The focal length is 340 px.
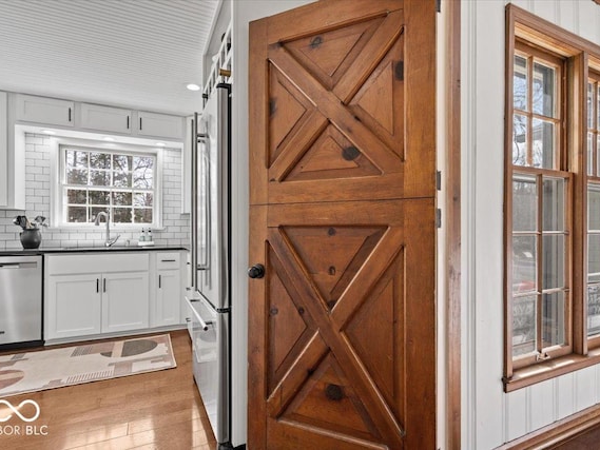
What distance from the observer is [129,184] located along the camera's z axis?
4558mm

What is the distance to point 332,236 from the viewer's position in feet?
4.89

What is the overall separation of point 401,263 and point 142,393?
224cm

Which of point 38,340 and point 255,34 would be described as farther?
point 38,340

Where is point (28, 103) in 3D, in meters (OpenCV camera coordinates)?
(-2.98, -1.33, 3.75)

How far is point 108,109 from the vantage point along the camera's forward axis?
4070 mm

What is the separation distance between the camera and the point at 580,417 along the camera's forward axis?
5.97ft

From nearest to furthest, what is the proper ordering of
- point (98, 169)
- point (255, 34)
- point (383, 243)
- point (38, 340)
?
point (383, 243) → point (255, 34) → point (38, 340) → point (98, 169)

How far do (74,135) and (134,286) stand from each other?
197 cm

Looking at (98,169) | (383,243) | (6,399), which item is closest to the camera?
(383,243)

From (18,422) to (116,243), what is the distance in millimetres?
2541

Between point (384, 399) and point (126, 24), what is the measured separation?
3.03 m

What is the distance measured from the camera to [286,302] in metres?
1.59

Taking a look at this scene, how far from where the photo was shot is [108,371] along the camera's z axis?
2.91 m

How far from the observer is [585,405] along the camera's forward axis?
1.88 m

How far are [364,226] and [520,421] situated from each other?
123 centimetres

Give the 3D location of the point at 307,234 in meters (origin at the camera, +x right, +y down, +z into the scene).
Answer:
(0.03, 0.04, 1.55)

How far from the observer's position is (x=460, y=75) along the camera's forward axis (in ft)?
4.60

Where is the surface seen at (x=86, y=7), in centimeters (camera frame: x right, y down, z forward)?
(-150, -153, 239)

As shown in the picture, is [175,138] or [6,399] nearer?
[6,399]

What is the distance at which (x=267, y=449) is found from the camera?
1.61m

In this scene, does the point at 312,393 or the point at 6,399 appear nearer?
the point at 312,393

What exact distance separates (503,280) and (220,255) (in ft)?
4.53
